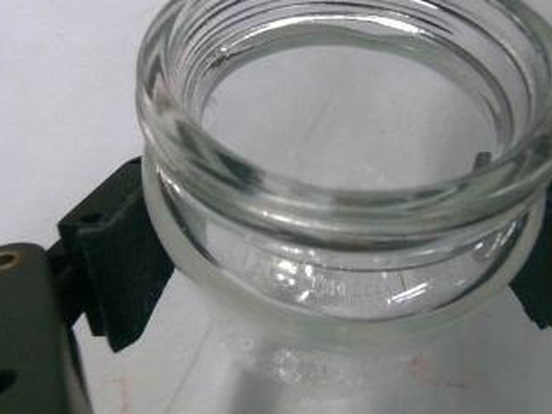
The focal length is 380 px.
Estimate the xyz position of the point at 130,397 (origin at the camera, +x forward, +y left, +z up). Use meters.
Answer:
(0.160, 0.060, -0.079)

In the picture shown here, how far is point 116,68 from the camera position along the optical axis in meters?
0.271

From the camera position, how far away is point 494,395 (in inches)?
6.23

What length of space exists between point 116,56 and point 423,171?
0.229 meters

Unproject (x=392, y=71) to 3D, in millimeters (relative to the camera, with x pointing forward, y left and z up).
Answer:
(257, -82, 95)

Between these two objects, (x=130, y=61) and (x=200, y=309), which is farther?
(x=130, y=61)

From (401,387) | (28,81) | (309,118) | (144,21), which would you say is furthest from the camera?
(144,21)

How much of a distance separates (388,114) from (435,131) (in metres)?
0.031

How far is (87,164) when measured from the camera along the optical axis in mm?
226

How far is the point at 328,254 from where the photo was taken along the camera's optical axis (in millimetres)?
74

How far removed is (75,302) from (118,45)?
10.33 inches

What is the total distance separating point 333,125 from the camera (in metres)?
0.234

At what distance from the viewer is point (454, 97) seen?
0.795ft

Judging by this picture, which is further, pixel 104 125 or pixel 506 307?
pixel 104 125

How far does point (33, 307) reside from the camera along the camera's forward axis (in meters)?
0.061

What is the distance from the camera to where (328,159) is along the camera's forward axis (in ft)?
0.728

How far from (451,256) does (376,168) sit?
15.0 centimetres
